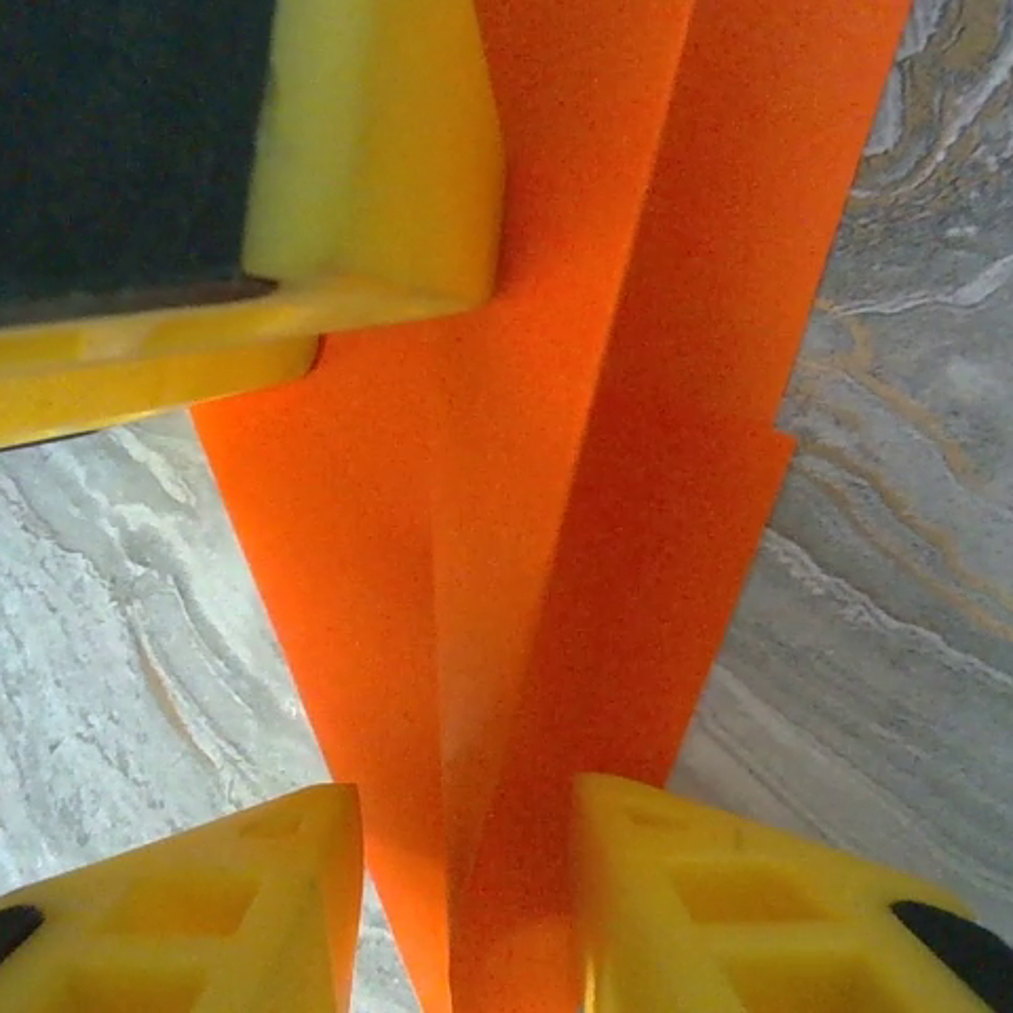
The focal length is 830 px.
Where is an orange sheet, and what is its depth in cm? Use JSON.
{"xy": [503, 511], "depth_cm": 9.5}
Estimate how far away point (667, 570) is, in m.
0.09
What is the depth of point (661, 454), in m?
0.09
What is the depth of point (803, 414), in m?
0.09
